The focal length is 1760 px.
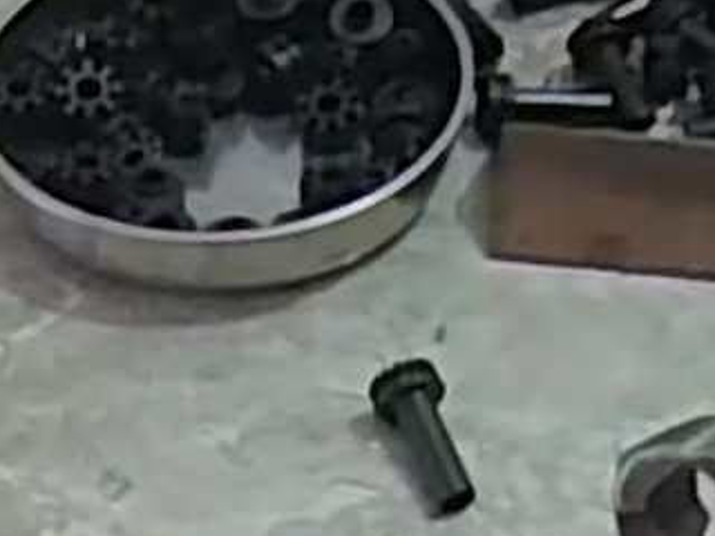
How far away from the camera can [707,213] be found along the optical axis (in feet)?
1.568

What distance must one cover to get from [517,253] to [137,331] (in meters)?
0.106

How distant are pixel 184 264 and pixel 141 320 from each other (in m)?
0.019

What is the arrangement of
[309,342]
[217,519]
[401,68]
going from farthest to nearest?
[401,68] > [309,342] > [217,519]

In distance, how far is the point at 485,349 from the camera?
465 mm

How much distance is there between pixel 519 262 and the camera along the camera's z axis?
486mm

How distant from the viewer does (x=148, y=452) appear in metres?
0.436

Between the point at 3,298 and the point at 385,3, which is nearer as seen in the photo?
the point at 3,298

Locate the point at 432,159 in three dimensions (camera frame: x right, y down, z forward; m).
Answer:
(0.020, -0.029, 0.481)

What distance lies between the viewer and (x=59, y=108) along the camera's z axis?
1.628 ft

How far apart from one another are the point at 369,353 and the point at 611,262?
0.072 meters

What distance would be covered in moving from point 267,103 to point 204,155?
2.4 cm

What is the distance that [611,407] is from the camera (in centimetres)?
45.0

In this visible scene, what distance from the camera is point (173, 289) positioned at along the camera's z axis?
479 millimetres

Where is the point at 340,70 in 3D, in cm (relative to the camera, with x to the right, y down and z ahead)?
(-0.5, -5.7, 51.7)

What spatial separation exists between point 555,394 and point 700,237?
6.2 cm

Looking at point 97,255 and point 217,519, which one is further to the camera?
point 97,255

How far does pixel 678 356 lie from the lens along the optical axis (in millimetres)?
463

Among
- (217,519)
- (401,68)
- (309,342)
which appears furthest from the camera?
(401,68)

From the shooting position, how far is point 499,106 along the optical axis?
1.693ft

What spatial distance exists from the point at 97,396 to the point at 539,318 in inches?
4.69

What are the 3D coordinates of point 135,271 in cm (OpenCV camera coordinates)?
(-6.1, 0.1, 47.9)
